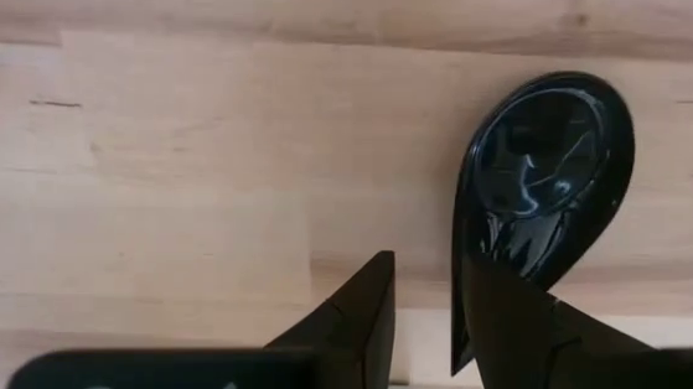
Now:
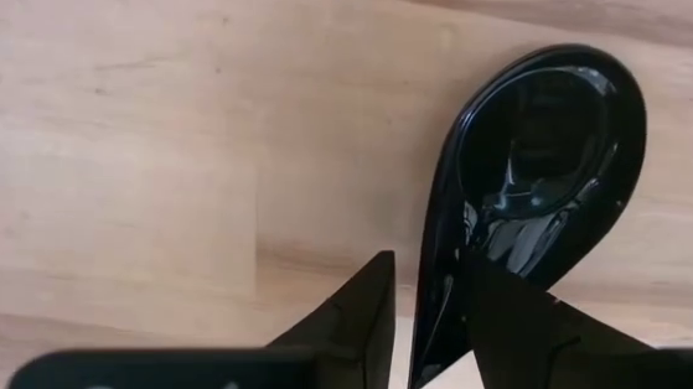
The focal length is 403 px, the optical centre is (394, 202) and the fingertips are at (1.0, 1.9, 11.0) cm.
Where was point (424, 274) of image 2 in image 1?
[455, 271]
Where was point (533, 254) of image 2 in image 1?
[549, 244]
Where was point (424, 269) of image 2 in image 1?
[455, 266]
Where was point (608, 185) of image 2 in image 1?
[603, 185]
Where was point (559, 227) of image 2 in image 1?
[565, 224]
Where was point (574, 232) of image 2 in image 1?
[577, 228]
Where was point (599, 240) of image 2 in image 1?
[600, 233]
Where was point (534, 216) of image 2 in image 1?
[545, 214]
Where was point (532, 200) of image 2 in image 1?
[541, 201]
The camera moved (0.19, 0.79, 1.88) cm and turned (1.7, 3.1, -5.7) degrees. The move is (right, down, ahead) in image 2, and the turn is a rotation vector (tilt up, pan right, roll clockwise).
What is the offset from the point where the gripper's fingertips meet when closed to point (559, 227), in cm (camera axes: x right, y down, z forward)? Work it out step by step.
Match in image 1: (565, 224)
Lens distortion: small
Without the rotation = (565, 224) rotated by (-1.7, -3.1, 5.7) degrees = (537, 251)
Shift in y = 251 - 227 = 24 px
Pixels from centre = 251 - 202 = 49 px
Depth = (focal length * move down - pixels from centre * move ahead) / shift = (403 * 0.79 - 49 * 1.88) / 24 = (318.37 - 92.12) / 24 = 226.25 / 24 = 9.4 cm
Right of the camera = (x - centre x) * depth / focal length = (559 - 394) * 9.4 / 403 = 3.8 cm
Down from the camera = (y - centre y) * depth / focal length = (227 - 202) * 9.4 / 403 = 0.6 cm
From the fingertips = (right, down, depth) - fingertips = (3.8, 0.6, 9.4) - (1.0, 1.9, 11.0) = (2.8, -1.3, -1.6) cm
Would closing now pinch that exact spot? maybe
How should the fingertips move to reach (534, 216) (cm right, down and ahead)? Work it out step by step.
Match in image 1: (545, 214)
Lens distortion: small
Without the rotation = (545, 214) rotated by (-1.7, -3.1, 5.7) degrees = (518, 239)
Shift in y = 239 - 216 = 23 px
Pixels from centre = 239 - 202 = 37 px
Depth = (focal length * move down - pixels from centre * move ahead) / shift = (403 * 0.79 - 37 * 1.88) / 23 = (318.37 - 69.56) / 23 = 248.81 / 23 = 10.8 cm
Right of the camera = (x - centre x) * depth / focal length = (534 - 394) * 10.8 / 403 = 3.8 cm
Down from the camera = (y - centre y) * depth / focal length = (216 - 202) * 10.8 / 403 = 0.4 cm
From the fingertips = (right, down, depth) - fingertips = (3.8, 0.4, 10.8) - (1.0, 1.9, 11.0) = (2.8, -1.5, -0.2) cm
Would closing now pinch that exact spot? maybe
